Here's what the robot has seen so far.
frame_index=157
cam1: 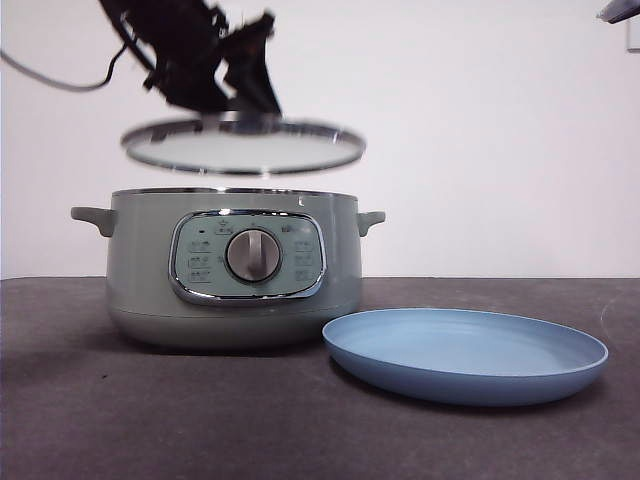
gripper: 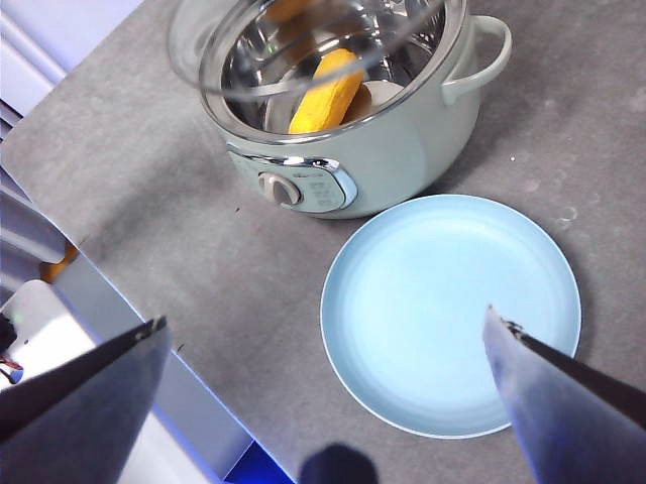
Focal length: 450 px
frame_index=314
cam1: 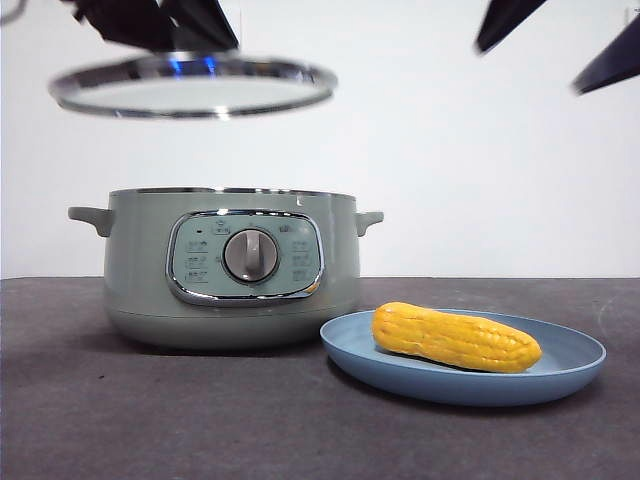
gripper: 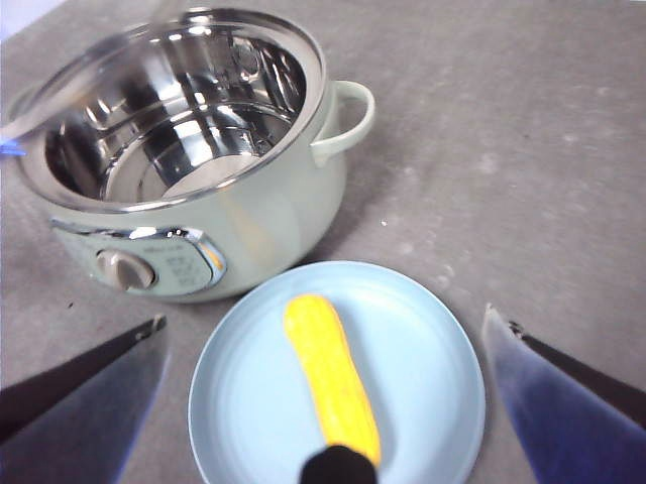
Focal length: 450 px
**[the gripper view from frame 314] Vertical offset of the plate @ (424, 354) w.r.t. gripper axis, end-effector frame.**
Estimate: 12.7 centimetres down.

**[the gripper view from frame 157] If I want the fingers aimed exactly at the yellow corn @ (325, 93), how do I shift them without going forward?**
Move the gripper 0.4 centimetres left and 4.7 centimetres up.

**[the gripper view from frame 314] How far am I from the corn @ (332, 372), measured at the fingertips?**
Around 17.9 centimetres to the corn @ (332, 372).

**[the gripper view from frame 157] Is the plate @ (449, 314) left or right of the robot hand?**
It's right for the plate @ (449, 314).

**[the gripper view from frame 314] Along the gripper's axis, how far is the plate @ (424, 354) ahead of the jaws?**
Roughly 16.7 centimetres ahead of the tips.

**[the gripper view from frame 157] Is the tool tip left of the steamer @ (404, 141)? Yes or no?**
yes

